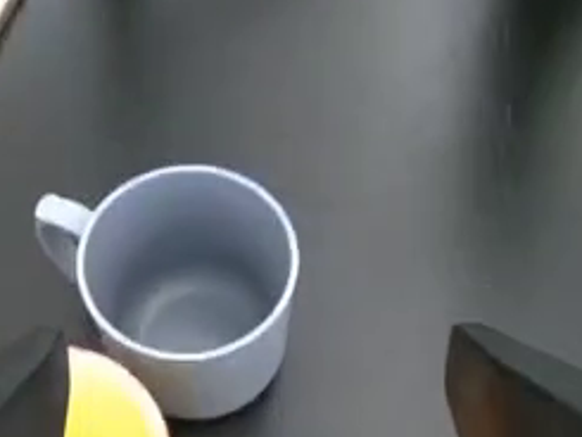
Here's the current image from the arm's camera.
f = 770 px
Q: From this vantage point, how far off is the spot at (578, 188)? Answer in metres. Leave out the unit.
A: 0.418
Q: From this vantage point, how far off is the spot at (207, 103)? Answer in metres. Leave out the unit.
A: 0.442
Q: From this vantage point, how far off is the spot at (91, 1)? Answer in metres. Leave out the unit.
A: 0.482
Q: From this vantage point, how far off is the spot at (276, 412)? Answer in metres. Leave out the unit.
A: 0.354
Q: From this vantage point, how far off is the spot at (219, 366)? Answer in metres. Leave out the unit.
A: 0.292
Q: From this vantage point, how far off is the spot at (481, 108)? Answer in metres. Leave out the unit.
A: 0.444
